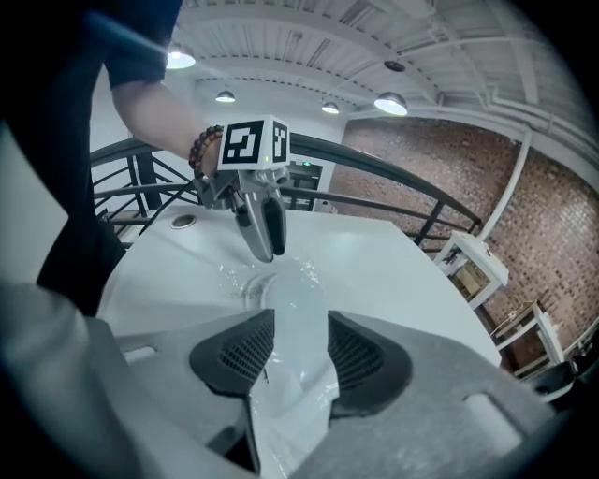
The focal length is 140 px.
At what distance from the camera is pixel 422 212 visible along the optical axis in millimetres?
2208

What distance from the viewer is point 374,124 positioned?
3119 millimetres

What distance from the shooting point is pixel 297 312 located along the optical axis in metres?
0.18

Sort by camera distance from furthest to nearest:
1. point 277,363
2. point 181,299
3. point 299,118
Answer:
point 299,118, point 181,299, point 277,363

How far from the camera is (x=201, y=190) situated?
19.8 cm

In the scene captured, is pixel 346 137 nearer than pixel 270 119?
No

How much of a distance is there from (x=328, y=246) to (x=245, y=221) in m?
0.20

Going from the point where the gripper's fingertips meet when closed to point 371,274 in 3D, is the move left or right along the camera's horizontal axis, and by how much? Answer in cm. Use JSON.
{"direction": "right", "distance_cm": 15.3}

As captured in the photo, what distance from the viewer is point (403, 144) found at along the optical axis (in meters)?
2.41

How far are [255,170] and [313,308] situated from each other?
0.661ft

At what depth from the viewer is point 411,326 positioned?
18.2 centimetres

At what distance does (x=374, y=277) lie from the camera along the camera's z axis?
0.27 meters

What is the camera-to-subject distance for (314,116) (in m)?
3.85

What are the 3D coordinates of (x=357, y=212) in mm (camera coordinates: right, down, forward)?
(1710, -851, 4122)

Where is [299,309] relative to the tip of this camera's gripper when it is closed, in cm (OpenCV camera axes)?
(0.5, 4.3, 8.0)

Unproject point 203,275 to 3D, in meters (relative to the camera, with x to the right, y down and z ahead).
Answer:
(-0.152, 0.054, 0.192)

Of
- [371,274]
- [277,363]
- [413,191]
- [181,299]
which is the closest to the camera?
[277,363]

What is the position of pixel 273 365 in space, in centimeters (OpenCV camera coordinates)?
(-2.9, 13.4, 12.1)

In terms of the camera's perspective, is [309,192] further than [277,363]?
Yes

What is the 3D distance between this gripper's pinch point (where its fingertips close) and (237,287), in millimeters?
123

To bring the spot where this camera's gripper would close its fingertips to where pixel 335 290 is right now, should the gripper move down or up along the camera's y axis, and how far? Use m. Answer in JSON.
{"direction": "down", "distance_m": 0.031}

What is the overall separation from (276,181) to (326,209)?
5.96 metres

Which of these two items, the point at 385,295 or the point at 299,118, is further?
the point at 299,118

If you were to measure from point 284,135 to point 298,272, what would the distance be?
0.22m

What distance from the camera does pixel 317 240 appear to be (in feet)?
1.09

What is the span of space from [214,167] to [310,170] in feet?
18.54

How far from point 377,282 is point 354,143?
5308 millimetres
